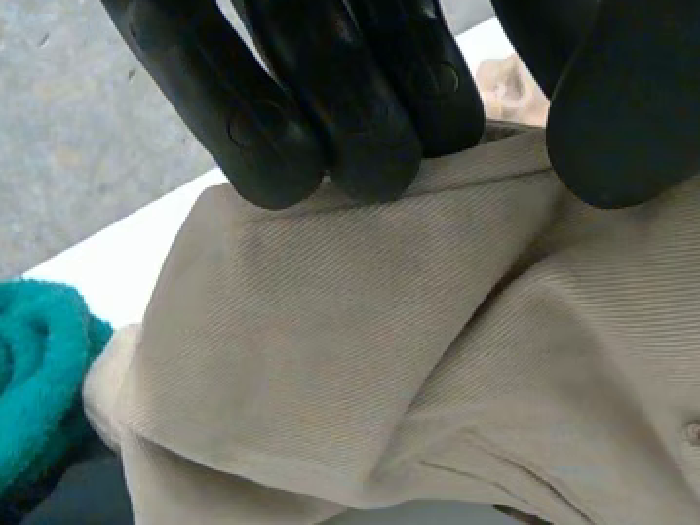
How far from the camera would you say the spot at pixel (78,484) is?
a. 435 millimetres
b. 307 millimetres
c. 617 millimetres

b. 307 millimetres

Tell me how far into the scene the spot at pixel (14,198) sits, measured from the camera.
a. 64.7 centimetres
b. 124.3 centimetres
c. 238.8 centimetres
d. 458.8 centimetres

a. 64.7 centimetres

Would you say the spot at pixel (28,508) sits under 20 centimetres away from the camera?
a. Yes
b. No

b. No

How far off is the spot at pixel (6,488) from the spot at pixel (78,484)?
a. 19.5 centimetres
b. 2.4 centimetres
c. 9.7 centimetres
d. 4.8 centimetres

b. 2.4 centimetres

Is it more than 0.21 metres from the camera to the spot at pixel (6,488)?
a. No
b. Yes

b. Yes

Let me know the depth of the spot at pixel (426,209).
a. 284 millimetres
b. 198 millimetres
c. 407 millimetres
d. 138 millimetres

d. 138 millimetres

